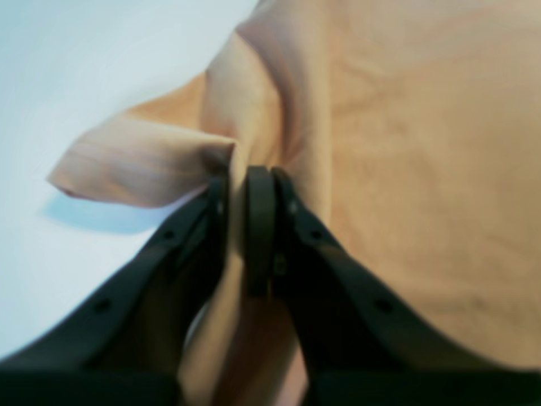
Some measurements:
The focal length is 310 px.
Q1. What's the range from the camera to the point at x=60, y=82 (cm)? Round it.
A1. Its depth is about 17 cm.

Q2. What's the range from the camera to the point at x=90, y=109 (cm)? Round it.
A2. Its depth is about 16 cm.

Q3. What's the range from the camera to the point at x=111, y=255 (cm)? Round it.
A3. Its depth is about 13 cm.

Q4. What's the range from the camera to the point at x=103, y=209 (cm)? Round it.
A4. Its depth is about 13 cm.

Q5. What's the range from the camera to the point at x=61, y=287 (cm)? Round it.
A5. Its depth is about 13 cm.

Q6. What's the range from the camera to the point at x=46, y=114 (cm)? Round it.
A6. Its depth is about 16 cm.

